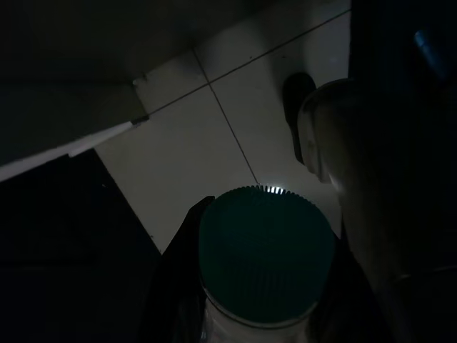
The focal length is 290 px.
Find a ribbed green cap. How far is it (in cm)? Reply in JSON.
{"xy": [267, 246], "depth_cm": 6.7}
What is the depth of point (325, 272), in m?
0.07
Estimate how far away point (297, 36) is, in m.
0.56
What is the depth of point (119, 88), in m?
0.55
